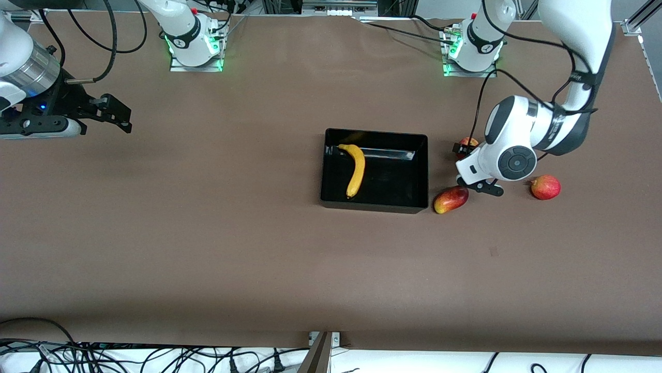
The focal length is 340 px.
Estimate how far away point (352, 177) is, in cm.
108.4
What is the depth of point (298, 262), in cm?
103.4
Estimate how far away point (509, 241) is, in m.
1.057
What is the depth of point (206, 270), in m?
1.023
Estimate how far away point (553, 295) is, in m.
1.006
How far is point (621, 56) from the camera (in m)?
1.279
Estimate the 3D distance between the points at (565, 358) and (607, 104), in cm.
88.4
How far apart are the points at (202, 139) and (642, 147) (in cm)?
151.4
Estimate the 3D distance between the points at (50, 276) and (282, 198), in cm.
73.3
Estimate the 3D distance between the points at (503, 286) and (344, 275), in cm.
47.7
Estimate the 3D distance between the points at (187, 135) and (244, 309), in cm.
61.5
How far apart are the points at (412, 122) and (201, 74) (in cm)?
79.3
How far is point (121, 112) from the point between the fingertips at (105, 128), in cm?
8.5
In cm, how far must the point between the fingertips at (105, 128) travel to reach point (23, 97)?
19.0
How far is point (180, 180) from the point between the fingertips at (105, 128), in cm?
44.8
